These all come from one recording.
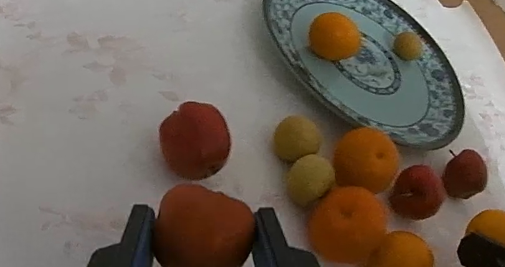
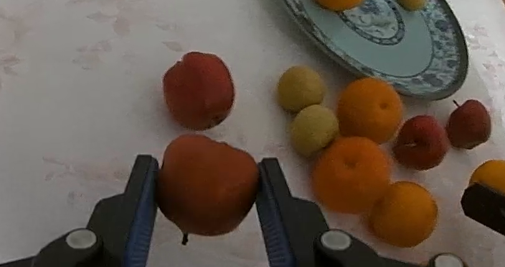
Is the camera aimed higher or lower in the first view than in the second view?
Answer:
higher
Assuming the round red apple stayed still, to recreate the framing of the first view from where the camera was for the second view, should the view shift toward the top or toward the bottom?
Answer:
toward the top
